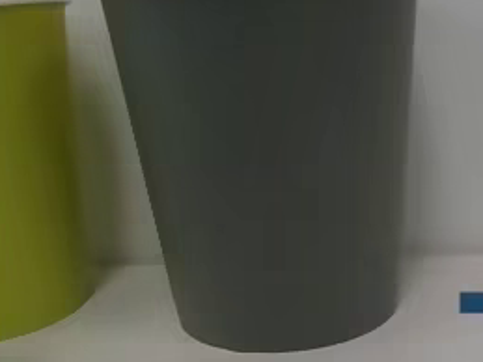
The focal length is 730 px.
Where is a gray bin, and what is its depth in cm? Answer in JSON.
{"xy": [271, 140], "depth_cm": 41.3}
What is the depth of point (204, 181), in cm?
43.4
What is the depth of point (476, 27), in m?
0.536
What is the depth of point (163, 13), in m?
0.394
